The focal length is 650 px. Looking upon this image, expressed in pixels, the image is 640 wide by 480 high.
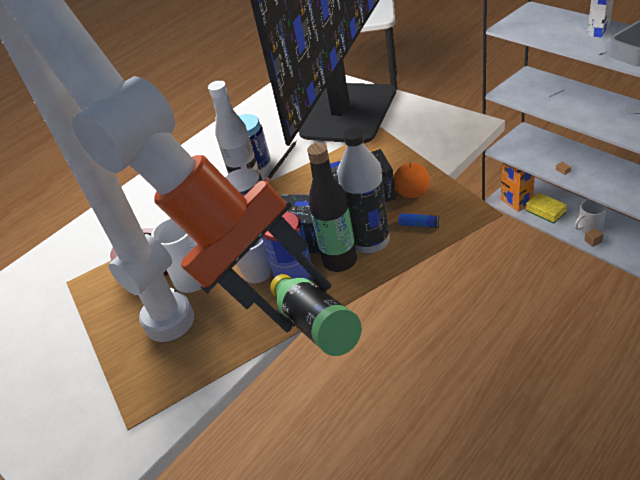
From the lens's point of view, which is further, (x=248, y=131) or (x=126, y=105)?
(x=248, y=131)

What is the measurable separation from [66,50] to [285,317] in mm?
346

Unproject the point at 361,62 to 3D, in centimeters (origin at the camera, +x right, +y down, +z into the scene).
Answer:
(21.1, -90.2, 329.5)

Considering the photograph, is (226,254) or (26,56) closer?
(226,254)

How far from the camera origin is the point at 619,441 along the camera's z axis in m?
1.651

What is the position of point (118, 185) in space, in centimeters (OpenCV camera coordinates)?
(-26.9, -7.3, 86.5)

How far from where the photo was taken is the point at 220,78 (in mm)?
3419

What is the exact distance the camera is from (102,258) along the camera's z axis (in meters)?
1.211

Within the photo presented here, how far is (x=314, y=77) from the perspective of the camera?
3.981ft

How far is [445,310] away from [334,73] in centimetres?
99.9

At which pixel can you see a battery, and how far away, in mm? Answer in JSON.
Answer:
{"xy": [419, 220], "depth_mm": 1114}

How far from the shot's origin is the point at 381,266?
107.4 centimetres

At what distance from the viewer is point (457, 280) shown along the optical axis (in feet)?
6.994

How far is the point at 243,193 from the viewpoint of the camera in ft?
3.619

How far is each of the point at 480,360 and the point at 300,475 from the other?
613 mm

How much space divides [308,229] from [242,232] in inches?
16.64

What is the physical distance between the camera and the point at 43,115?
30.32 inches

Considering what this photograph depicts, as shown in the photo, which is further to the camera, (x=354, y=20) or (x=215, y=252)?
(x=354, y=20)
